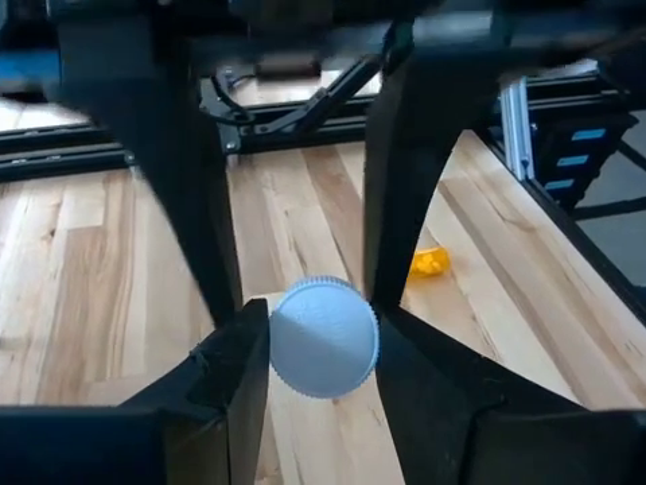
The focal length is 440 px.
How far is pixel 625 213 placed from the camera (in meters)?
1.783

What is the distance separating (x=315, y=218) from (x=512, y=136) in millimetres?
246

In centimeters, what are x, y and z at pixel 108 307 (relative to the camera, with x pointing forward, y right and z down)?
(34.8, -17.9, 5.4)

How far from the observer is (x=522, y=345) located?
0.354 meters

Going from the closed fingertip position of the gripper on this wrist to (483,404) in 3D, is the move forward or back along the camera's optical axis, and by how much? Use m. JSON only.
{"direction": "back", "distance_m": 0.048}

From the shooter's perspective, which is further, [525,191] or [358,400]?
[525,191]

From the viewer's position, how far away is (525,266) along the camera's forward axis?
0.412 meters

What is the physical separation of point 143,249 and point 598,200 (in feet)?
6.287

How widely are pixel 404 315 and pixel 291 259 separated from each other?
304mm

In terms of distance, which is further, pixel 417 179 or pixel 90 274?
pixel 90 274

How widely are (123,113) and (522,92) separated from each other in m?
0.491

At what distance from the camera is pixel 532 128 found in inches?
22.76

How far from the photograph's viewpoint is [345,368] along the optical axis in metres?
0.097

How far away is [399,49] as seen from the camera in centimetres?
11.0

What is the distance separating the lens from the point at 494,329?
1.188ft

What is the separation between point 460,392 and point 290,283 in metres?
0.318

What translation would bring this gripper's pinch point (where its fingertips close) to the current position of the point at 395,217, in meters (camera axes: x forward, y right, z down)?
(0.013, 0.018, -0.027)

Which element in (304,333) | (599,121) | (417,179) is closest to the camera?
(304,333)

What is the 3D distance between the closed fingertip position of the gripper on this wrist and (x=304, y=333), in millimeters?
15

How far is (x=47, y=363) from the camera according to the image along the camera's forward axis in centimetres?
31.1

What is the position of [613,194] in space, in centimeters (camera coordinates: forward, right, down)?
(185.7, 117.3, -19.4)

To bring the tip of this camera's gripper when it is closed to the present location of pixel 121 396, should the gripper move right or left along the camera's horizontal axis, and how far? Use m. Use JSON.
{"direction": "left", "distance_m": 0.145}

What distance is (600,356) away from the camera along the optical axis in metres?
0.352

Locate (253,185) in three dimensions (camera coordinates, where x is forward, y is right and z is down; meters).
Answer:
(0.466, -0.075, -0.061)

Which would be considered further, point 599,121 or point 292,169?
point 599,121

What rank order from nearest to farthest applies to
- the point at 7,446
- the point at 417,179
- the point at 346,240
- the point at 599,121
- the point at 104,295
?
1. the point at 7,446
2. the point at 417,179
3. the point at 104,295
4. the point at 346,240
5. the point at 599,121

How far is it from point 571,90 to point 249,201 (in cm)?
45.9
